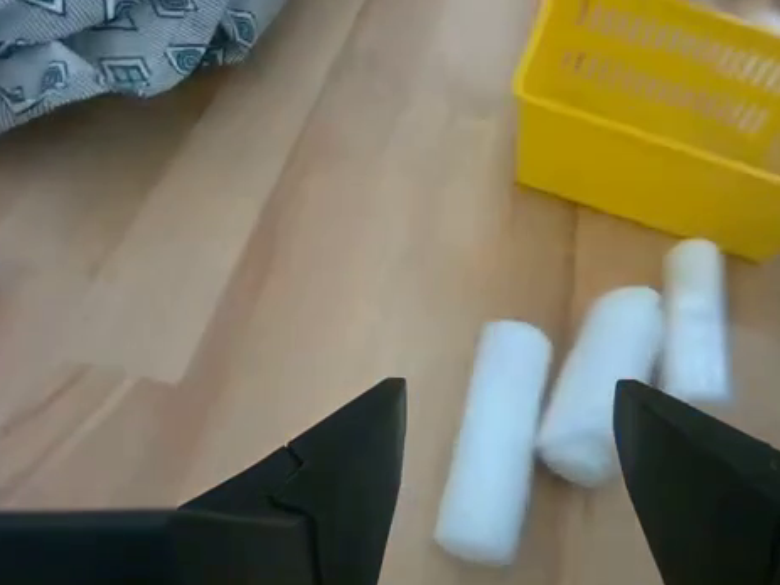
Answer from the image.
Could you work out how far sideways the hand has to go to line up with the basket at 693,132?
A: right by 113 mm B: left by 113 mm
A: right by 113 mm
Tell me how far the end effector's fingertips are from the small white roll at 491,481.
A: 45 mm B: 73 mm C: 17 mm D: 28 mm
B: 73 mm
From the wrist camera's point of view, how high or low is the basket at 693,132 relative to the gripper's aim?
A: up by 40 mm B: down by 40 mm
A: up by 40 mm
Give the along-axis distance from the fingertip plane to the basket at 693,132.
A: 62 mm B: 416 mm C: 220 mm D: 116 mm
C: 220 mm
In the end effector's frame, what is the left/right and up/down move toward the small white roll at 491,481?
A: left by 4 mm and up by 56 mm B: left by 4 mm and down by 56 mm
B: left by 4 mm and down by 56 mm
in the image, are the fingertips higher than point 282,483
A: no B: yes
B: yes
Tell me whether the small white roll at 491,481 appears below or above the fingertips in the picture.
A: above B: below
B: below
